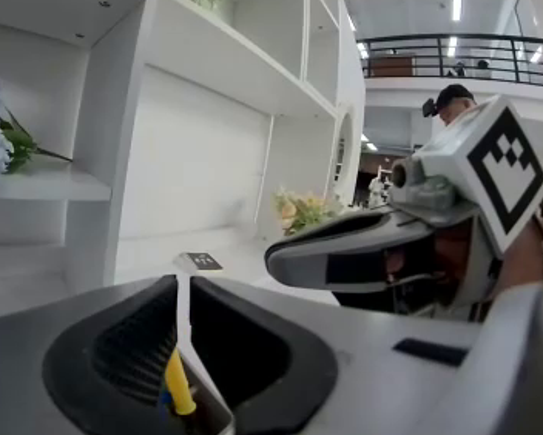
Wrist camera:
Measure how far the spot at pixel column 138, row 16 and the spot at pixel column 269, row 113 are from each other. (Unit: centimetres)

68.3 centimetres

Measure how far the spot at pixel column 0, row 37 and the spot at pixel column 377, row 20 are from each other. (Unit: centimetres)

574.7 centimetres

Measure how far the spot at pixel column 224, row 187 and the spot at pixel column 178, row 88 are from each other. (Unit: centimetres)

35.4 centimetres

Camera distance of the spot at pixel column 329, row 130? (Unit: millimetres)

787 millimetres

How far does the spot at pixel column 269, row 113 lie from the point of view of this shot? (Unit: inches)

32.4 inches

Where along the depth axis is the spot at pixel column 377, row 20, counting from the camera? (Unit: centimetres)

380.5 centimetres

